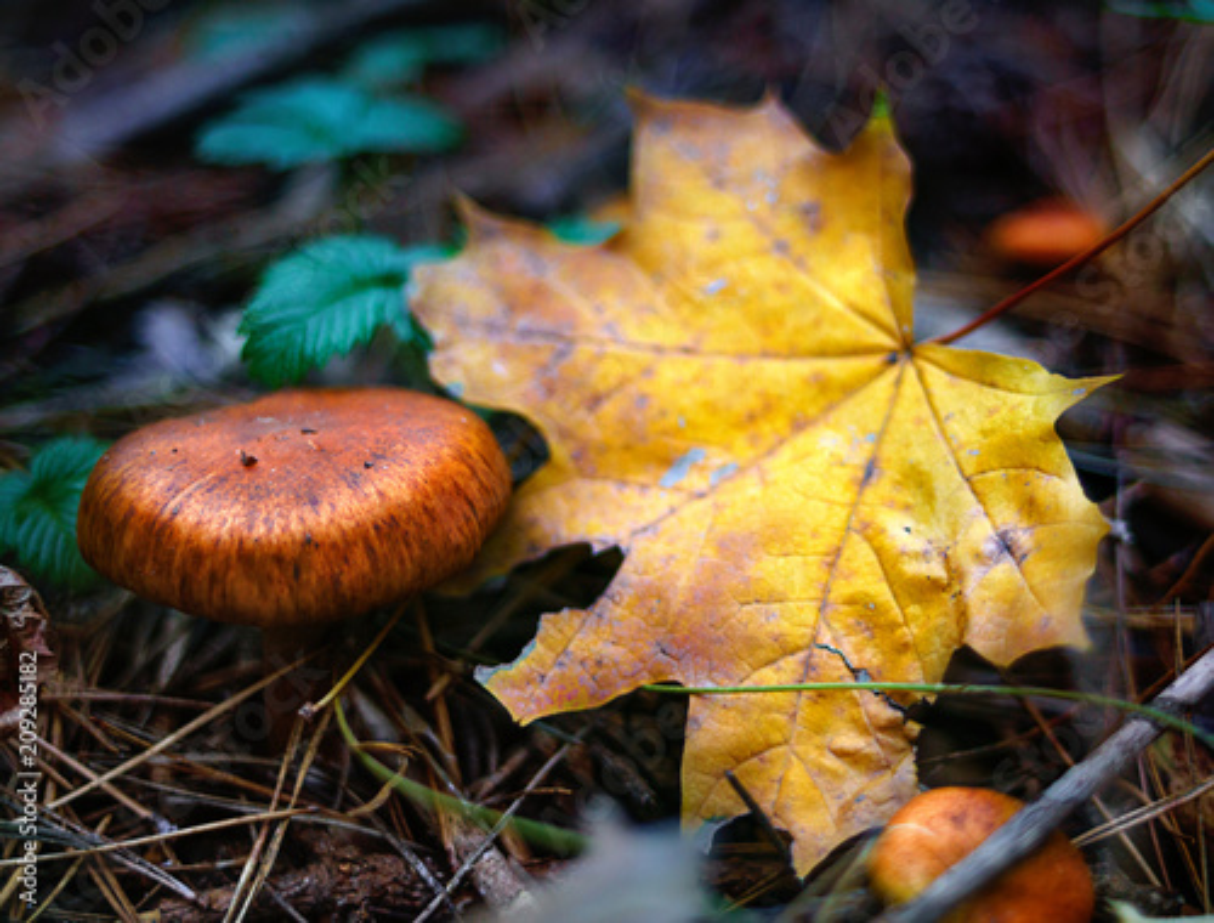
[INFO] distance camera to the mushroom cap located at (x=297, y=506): 13.2 cm
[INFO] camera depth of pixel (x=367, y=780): 14.6 cm
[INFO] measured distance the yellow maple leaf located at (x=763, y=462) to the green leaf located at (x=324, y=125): 12.4 cm
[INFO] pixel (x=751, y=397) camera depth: 15.4 cm
